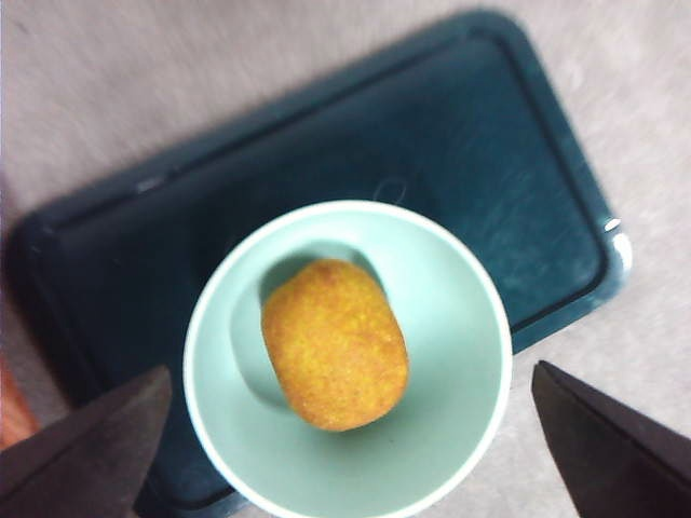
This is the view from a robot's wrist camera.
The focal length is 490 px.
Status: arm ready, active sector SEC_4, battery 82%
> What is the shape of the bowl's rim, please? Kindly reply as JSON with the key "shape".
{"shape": "round"}
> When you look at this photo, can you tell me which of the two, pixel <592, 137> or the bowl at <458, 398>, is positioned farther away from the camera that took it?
Pixel <592, 137>
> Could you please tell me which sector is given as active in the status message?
SEC_4
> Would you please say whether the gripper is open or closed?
It's open.
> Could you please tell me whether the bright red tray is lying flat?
The tray is dark teal, and it's lying flat.
